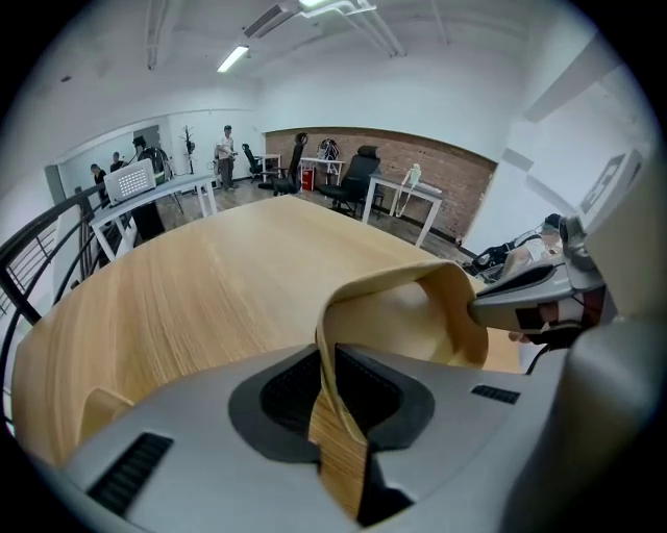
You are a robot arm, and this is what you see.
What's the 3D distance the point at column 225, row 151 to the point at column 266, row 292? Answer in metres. ~3.79 m
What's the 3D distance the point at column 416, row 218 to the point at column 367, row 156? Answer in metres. ~1.19 m
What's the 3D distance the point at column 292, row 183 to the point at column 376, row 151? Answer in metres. ~1.13 m
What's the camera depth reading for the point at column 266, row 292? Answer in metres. ~0.22 m
